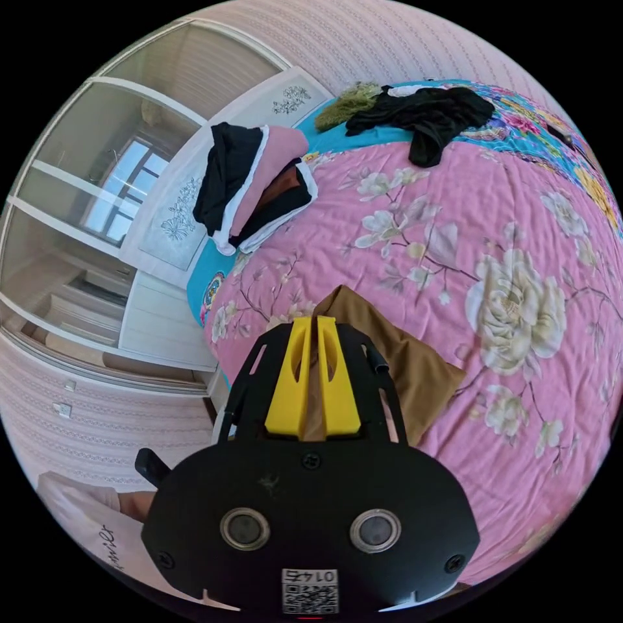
What's the distance from my viewpoint to pixel (194,357)? Tell me briefly.
Answer: Looks like 1.172m.
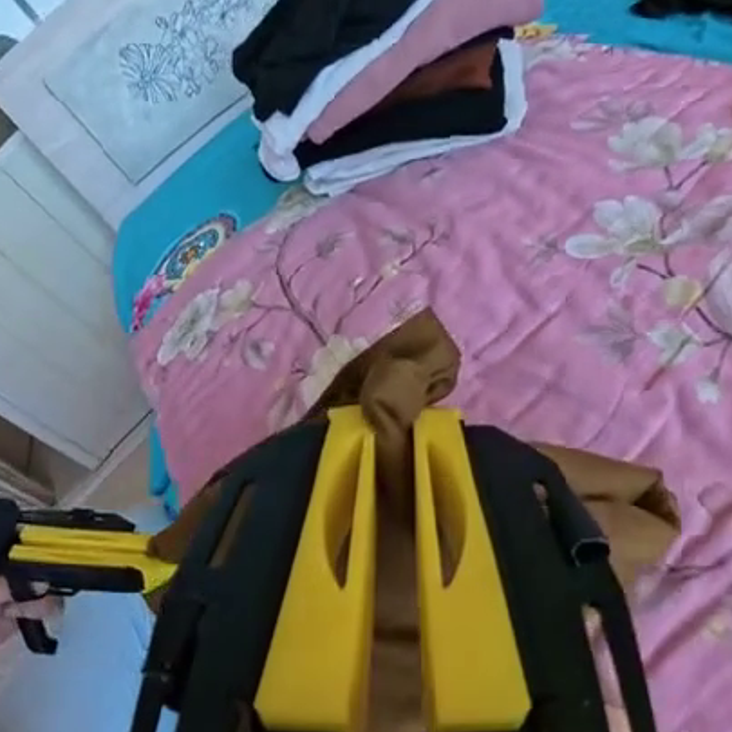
What's the distance from my viewpoint to pixel (682,223)? Tell me briefly.
Answer: Looks like 0.344m.
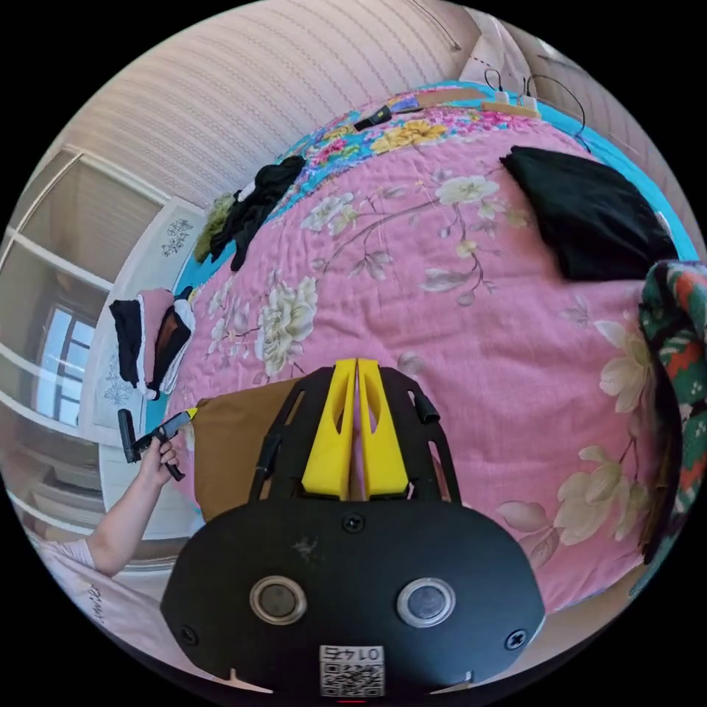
What's the distance from my viewpoint to pixel (412,362)? Tell me briefly.
Answer: Looks like 0.184m.
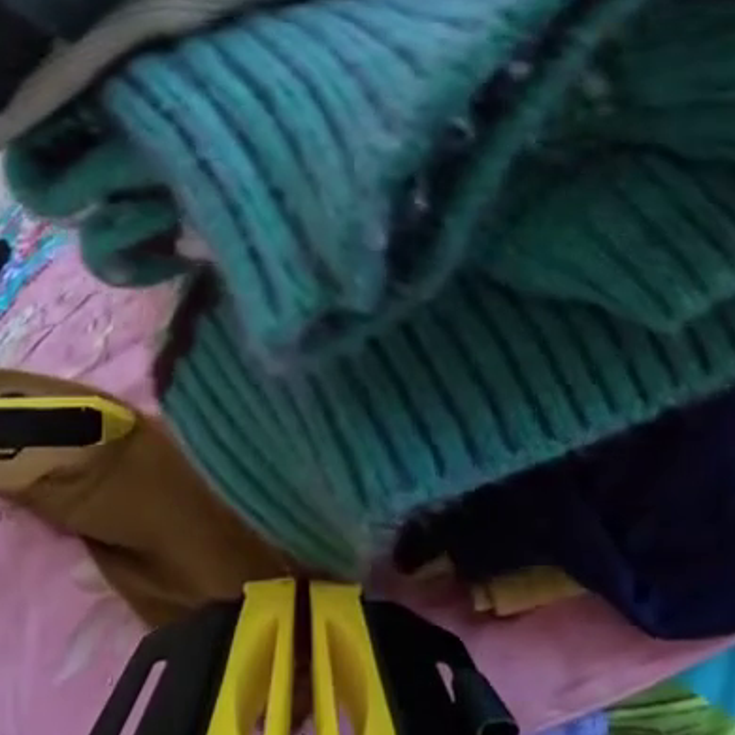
What's the distance from my viewpoint to pixel (159,472)? Tell me briefly.
Answer: Looks like 0.280m.
